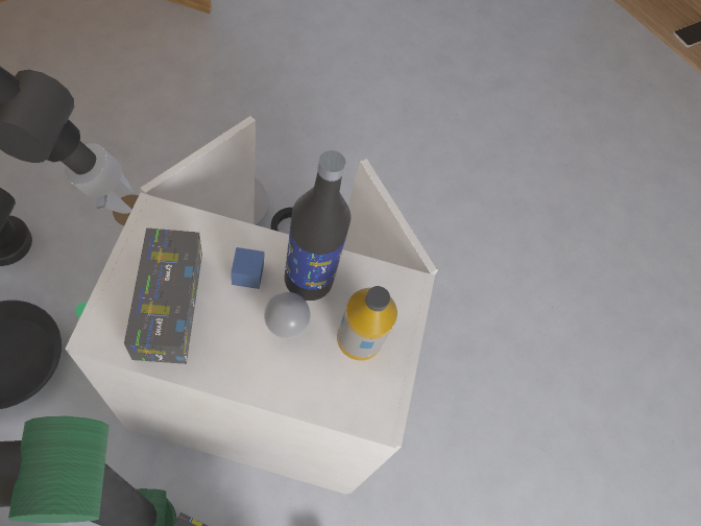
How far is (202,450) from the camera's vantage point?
4.185 ft

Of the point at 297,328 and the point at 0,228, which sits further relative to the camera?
the point at 0,228

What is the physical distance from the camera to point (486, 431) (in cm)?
140.2

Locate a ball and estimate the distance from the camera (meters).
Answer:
(287,315), 0.870 meters

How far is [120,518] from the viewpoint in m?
0.861

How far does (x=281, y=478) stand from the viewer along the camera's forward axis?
1.292m

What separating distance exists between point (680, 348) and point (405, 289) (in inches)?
36.60

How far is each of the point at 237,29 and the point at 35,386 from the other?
1142mm

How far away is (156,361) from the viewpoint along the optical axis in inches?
34.46

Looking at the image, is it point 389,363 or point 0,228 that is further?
point 0,228

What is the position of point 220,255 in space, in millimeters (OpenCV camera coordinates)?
(-201, -12, 968)

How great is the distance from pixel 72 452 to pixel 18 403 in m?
0.721

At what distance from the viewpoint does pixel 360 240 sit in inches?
48.23

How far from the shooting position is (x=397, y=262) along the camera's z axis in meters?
1.104

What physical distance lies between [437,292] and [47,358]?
897mm

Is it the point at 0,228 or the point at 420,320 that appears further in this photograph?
the point at 0,228

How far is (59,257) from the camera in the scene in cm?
143.9

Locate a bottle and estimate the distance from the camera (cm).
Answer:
[366,323], 82.3 cm

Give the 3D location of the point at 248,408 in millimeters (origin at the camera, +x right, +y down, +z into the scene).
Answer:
(-143, 205, 886)
